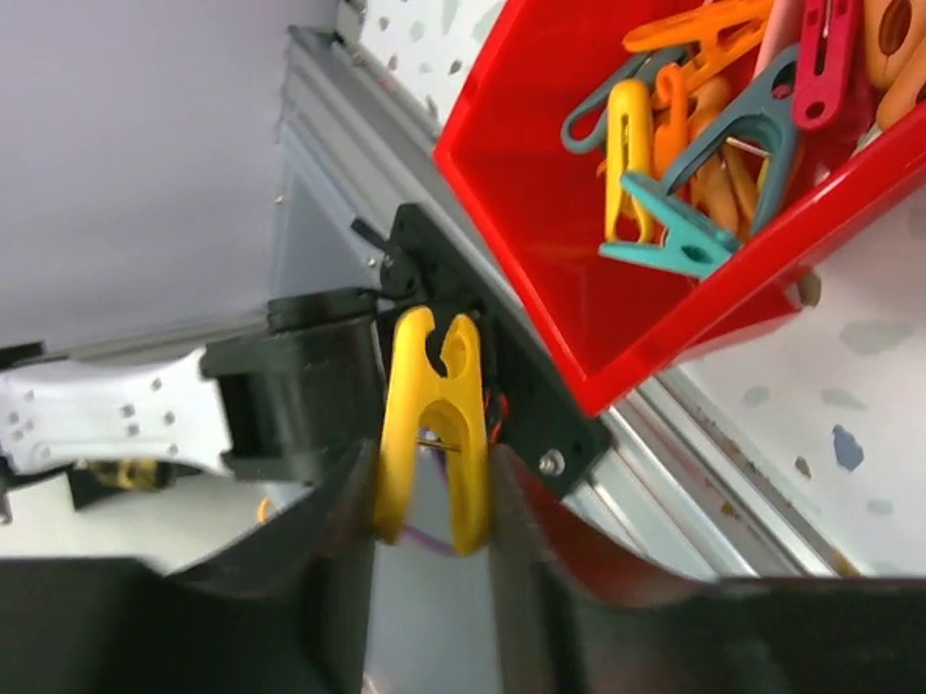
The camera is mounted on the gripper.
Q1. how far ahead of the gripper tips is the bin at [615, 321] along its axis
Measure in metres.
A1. 0.069 metres

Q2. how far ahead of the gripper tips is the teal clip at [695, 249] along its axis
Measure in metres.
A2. 0.077 metres

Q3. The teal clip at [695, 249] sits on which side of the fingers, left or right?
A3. right

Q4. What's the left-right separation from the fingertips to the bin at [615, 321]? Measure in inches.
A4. right by 2.4 inches

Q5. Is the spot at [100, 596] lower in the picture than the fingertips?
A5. yes

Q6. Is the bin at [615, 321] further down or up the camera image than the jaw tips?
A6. up

